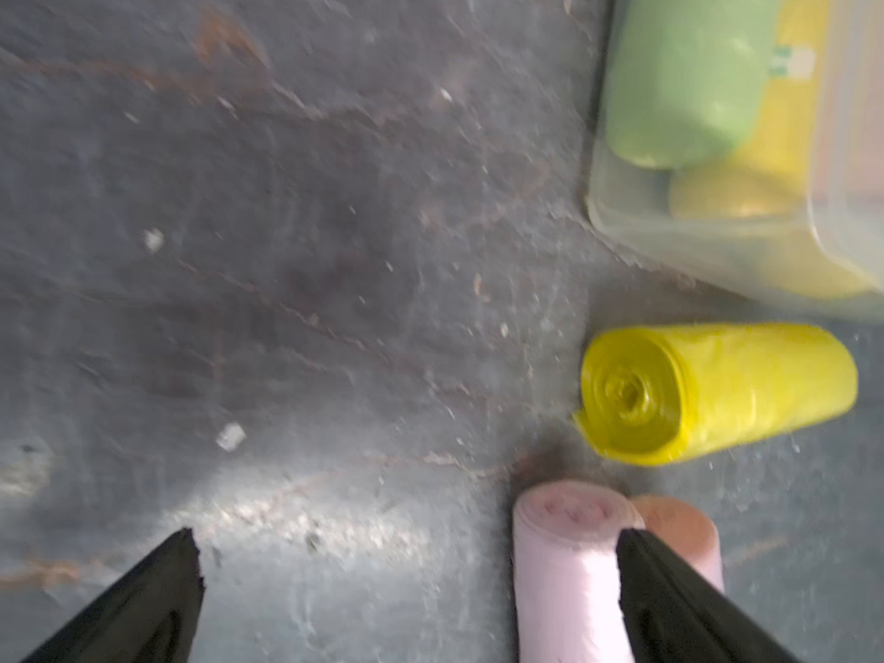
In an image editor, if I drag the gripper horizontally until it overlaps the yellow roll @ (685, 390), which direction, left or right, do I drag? right
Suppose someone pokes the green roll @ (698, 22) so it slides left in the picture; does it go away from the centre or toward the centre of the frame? toward the centre
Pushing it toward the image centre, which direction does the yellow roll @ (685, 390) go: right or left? left
